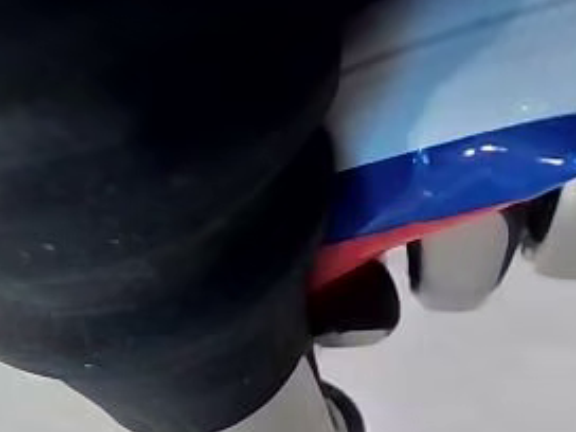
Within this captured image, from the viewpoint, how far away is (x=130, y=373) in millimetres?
72

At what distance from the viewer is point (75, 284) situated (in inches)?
2.48

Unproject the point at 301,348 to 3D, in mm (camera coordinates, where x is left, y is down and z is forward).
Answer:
(-2, 18, 86)

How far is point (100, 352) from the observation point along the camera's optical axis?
0.070 metres

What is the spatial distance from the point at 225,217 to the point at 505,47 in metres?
0.030

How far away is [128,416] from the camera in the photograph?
82 mm

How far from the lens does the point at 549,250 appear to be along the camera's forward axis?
0.108 m

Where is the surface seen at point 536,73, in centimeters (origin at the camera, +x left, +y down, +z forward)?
(-2.3, -1.4, 6.0)

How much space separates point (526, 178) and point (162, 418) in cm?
5.2

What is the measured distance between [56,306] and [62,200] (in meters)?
0.015

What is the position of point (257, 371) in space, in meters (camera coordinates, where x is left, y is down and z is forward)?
(0.004, 0.019, 0.078)

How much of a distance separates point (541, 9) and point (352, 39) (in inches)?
0.71

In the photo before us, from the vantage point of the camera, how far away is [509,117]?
62 mm

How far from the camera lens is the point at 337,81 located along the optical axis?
0.066m

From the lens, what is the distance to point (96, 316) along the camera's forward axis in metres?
0.067

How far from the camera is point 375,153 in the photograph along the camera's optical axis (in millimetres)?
69
